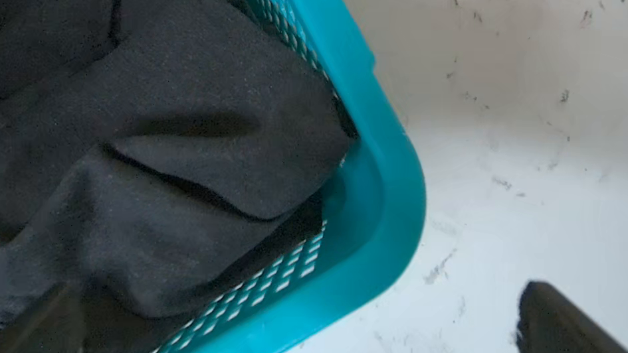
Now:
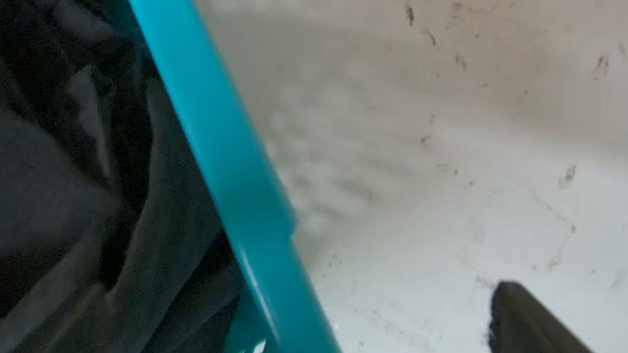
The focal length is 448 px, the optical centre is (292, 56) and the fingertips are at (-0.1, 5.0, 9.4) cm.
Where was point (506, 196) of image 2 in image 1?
[515, 116]
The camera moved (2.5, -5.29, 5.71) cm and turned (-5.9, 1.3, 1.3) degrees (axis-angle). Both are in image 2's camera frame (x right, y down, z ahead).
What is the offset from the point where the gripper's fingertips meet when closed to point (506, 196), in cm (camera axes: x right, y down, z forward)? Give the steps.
Match in image 1: (515, 116)
Lens distortion: small
Corrected for the turn = (515, 116) rotated by (5.9, -1.3, -1.3) degrees = (502, 64)
Parallax in y = 64 - 196 = -132 px
Pixels from centre = 64 - 56 = 8 px
Depth = (focal length · move down - pixels from centre · move ahead) / parallax = (448 · (-5.29) - 8 · 5.71) / (-132) = (-2369.92 - 45.68) / (-132) = -2415.6 / (-132) = 18.3 cm
Right of the camera ≈ 8.7 cm
Down from the camera ≈ 5.4 cm
Offset = (right, down, depth) - fingertips = (8.7, 5.4, 18.3) - (-0.1, 5.0, 9.4) = (8.8, 0.4, 8.9) cm
Between the fingers? no
